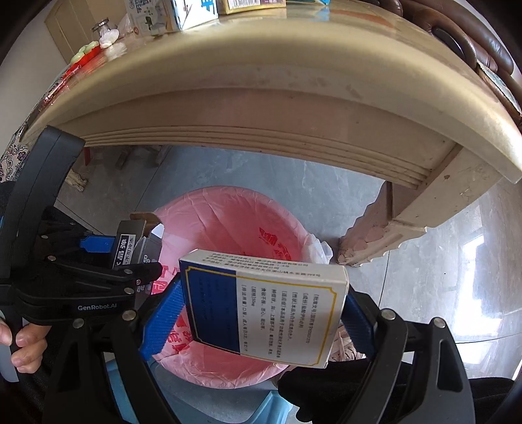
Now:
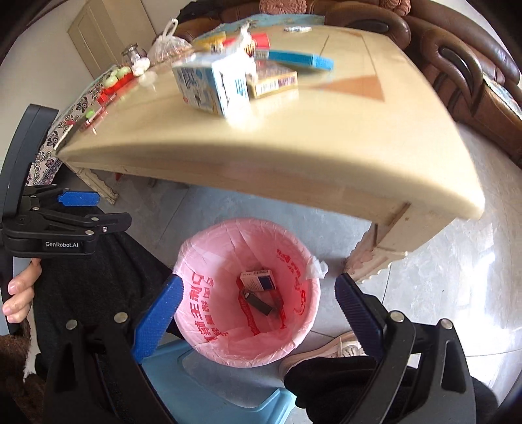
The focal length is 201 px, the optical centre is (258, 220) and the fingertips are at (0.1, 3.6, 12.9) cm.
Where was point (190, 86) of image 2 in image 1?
[140, 8]
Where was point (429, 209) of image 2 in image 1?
[480, 161]
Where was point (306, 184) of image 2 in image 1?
[304, 116]
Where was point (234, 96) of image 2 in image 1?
[197, 8]
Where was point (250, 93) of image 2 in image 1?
[220, 7]
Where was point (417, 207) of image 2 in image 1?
[464, 159]
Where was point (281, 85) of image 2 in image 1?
[263, 3]
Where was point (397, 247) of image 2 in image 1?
[418, 221]
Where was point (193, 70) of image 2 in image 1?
out of view
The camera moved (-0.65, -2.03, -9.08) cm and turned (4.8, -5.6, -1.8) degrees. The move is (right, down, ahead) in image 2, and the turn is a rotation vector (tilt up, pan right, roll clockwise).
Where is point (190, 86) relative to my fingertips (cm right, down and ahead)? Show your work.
In image 1: (140, 8)
Lens distortion: too large to triangulate
Estimated depth ≈ 18.4 cm
Right of the camera ≈ -7.9 cm
Down from the camera ≈ -15.4 cm
From the fingertips = (right, down, depth) - fingertips = (-7.9, -15.4, 18.4) - (0.1, 3.6, 12.9) = (-8.0, -19.0, 5.5) cm
Would the fingertips close on that exact spot? no
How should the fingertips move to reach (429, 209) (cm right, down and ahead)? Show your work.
In image 1: (480, 161)
Lens distortion: too large to triangulate
Estimated depth ≈ 14.5 cm
Right of the camera ≈ 17.0 cm
Down from the camera ≈ -1.0 cm
From the fingertips = (right, down, depth) - fingertips = (17.0, -1.0, 14.5) - (0.1, 3.6, 12.9) = (16.9, -4.6, 1.6) cm
Would the fingertips close on that exact spot? no
